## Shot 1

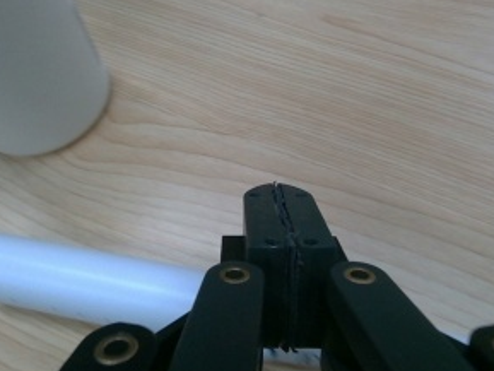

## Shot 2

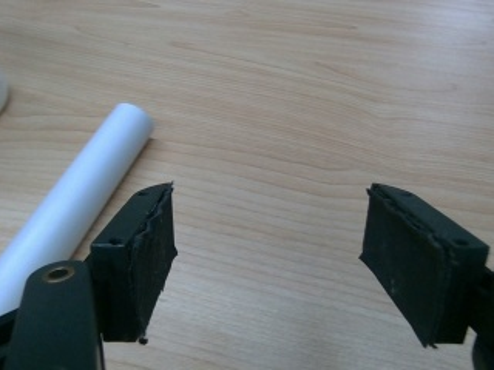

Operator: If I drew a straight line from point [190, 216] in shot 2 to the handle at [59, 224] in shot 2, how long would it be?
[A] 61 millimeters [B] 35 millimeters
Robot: [A] 61 millimeters
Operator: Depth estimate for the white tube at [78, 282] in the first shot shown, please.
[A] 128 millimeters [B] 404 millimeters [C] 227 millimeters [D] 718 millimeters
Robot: [A] 128 millimeters
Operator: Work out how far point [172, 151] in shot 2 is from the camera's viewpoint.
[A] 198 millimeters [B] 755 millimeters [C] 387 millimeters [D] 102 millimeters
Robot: [A] 198 millimeters
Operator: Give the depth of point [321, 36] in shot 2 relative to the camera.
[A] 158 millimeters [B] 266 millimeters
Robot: [B] 266 millimeters
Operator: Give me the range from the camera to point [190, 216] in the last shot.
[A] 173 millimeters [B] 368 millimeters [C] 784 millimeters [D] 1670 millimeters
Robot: [A] 173 millimeters
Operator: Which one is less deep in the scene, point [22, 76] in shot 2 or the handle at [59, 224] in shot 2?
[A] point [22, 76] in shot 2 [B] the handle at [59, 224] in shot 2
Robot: [B] the handle at [59, 224] in shot 2
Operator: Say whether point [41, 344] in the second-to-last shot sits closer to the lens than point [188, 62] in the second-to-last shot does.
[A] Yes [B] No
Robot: [A] Yes
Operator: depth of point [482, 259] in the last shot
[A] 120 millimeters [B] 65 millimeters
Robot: [B] 65 millimeters
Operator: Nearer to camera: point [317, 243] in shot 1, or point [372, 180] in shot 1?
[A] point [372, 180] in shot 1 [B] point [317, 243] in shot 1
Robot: [B] point [317, 243] in shot 1
